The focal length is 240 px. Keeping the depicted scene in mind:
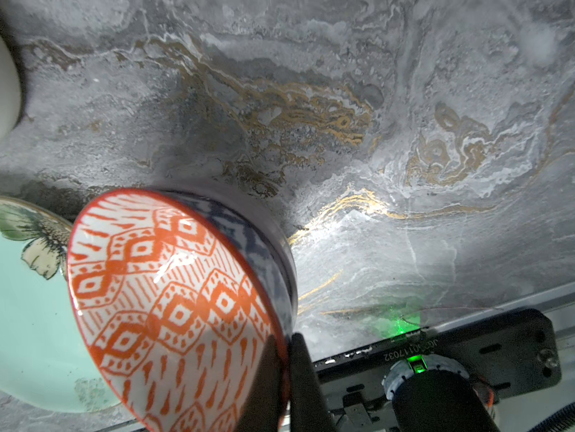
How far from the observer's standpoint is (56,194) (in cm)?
18.3

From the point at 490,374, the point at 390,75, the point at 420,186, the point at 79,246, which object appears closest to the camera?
the point at 79,246

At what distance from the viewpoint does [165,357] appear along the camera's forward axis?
14.3 cm

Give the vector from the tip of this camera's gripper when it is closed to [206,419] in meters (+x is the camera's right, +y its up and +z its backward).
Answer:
(-0.039, -0.049, -0.029)

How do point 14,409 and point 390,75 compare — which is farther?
point 14,409

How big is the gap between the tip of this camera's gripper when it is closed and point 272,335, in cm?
1.2

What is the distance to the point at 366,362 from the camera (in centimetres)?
21.4

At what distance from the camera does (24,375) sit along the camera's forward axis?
0.758ft

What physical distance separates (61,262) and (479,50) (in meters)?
0.324

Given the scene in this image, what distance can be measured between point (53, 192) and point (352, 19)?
0.784 ft

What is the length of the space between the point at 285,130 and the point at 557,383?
282 mm

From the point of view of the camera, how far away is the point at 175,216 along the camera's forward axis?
0.125 metres

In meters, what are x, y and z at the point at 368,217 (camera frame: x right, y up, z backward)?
(0.058, -0.001, -0.174)

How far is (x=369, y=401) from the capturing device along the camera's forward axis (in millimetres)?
211

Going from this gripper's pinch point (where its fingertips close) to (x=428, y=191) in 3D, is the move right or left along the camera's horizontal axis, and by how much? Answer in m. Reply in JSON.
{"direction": "right", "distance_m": 0.098}

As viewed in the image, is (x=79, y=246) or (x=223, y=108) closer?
(x=79, y=246)

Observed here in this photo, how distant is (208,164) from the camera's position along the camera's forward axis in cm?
16.9

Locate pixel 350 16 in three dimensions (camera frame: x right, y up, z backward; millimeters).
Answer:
(36, 107, -136)

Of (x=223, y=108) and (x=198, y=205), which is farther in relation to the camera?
(x=223, y=108)

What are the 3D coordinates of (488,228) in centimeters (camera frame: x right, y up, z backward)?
(14.2, -0.8, -17.2)

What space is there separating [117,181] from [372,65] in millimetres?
190

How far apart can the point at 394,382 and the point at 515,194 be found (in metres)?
0.161

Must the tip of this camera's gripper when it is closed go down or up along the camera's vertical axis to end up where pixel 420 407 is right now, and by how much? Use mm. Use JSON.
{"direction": "down", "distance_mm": 85}

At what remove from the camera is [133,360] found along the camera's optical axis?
0.136 metres

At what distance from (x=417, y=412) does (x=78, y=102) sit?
0.315 meters

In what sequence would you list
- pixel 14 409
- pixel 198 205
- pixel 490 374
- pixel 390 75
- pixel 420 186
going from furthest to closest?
pixel 14 409
pixel 490 374
pixel 420 186
pixel 390 75
pixel 198 205

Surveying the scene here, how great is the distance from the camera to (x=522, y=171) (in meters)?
0.158
